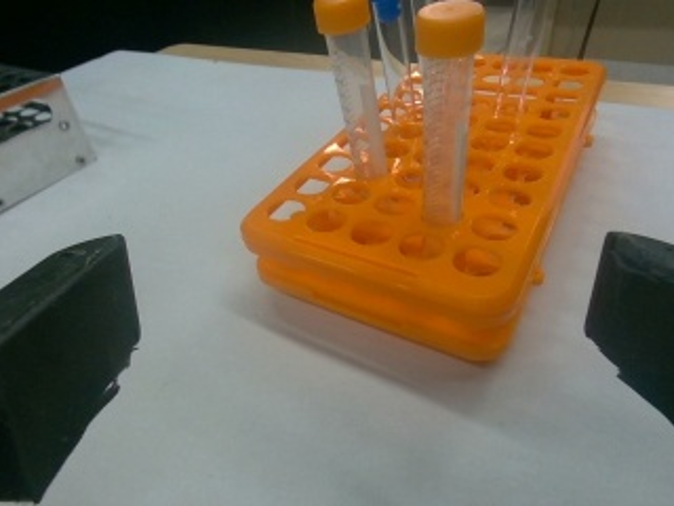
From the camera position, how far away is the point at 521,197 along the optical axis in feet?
0.674

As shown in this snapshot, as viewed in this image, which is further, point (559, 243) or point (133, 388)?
point (559, 243)

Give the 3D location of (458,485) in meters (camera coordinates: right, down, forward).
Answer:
(0.042, 0.081, 0.160)

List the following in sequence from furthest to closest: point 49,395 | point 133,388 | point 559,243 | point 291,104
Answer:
point 291,104 → point 559,243 → point 133,388 → point 49,395

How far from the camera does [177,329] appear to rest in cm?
23.0

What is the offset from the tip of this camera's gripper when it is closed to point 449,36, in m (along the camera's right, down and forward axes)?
(0.027, -0.071, 0.025)

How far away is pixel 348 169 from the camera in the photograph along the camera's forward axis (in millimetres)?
236

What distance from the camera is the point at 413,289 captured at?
0.173m

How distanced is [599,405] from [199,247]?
8.72 inches

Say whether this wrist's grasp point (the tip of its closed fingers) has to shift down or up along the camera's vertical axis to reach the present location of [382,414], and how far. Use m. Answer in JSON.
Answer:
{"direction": "down", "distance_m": 0.058}

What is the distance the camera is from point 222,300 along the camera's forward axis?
24.3cm

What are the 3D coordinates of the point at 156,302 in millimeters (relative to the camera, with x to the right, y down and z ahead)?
(-98, 27, 246)

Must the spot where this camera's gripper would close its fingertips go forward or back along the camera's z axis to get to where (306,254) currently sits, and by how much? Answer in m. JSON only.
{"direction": "forward", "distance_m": 0.082}

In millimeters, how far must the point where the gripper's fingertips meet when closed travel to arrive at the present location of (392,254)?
73

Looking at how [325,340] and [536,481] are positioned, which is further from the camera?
[325,340]

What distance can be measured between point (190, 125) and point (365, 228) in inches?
11.41

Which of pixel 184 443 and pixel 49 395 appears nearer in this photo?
pixel 49 395

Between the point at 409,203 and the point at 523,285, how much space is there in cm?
6.4

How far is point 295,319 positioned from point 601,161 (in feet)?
0.762

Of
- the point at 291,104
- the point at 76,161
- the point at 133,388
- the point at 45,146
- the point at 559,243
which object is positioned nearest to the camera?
the point at 133,388

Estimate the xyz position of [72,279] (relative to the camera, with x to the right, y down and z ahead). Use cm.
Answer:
(-4.0, 0.4, 6.9)

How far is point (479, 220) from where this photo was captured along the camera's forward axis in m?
0.195

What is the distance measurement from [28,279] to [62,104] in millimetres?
352

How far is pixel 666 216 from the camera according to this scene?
0.845ft

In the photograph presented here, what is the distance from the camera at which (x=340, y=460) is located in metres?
0.171

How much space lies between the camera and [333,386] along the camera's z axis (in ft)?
0.642

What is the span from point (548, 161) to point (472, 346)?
0.336 ft
